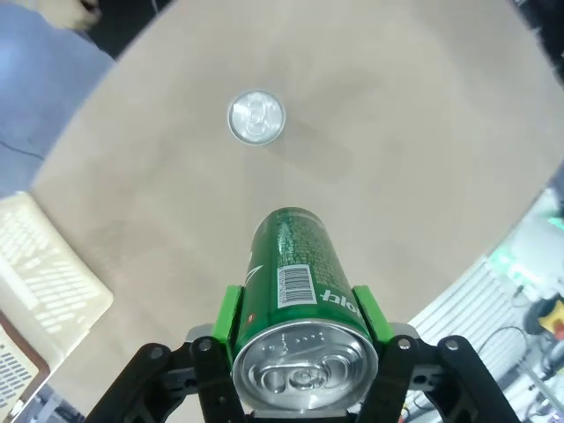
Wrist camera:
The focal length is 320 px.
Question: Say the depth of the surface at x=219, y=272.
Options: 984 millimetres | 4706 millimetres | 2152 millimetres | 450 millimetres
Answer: 450 millimetres

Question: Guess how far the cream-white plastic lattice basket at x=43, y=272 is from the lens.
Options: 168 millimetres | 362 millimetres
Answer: 362 millimetres

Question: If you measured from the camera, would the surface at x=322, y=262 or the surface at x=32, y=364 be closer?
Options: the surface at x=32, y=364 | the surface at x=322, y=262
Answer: the surface at x=322, y=262

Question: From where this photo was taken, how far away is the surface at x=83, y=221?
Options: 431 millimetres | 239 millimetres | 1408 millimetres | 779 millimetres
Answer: 431 millimetres

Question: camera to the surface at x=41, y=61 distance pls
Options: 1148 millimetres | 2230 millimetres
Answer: 1148 millimetres

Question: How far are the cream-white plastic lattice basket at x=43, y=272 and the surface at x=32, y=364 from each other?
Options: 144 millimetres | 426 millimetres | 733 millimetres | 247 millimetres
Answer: 144 millimetres

